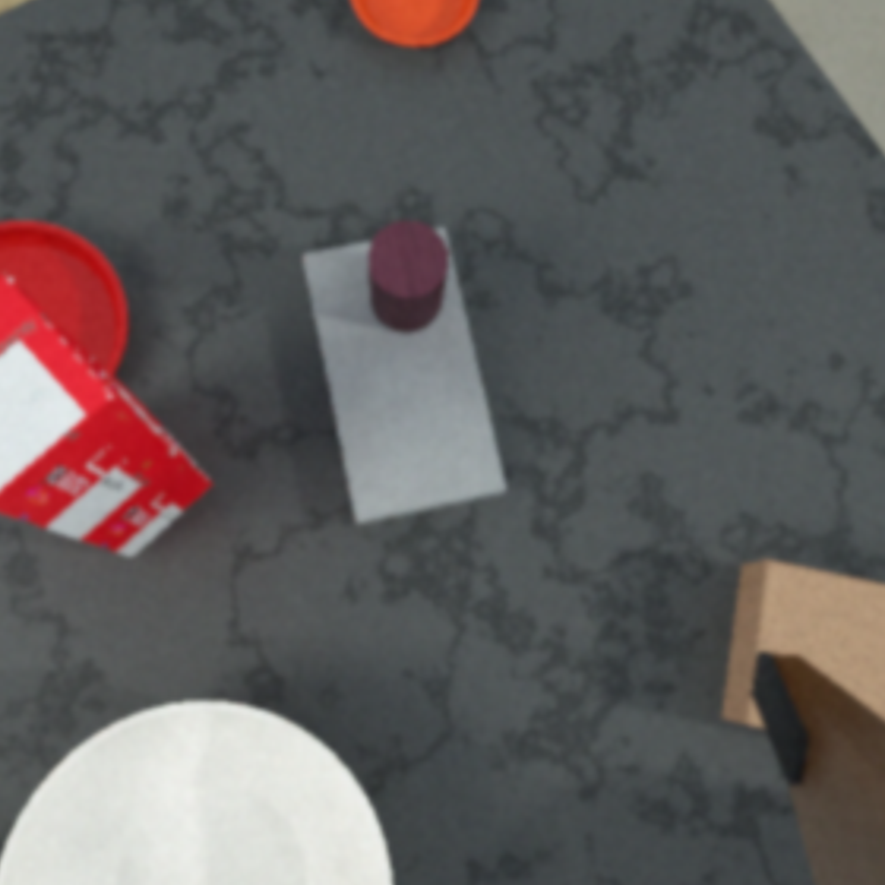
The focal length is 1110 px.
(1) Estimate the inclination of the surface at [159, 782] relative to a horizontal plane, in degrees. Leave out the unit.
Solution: 31
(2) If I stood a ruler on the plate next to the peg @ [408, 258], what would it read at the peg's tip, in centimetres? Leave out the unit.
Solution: 4.7
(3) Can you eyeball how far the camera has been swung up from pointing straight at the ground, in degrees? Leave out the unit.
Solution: 10
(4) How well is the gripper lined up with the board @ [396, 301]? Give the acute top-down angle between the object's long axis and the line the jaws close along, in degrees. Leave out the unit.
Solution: 76
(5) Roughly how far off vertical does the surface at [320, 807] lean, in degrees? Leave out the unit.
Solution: 51
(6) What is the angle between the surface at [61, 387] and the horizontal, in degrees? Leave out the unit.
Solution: 0
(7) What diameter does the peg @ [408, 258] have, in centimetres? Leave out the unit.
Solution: 3.0
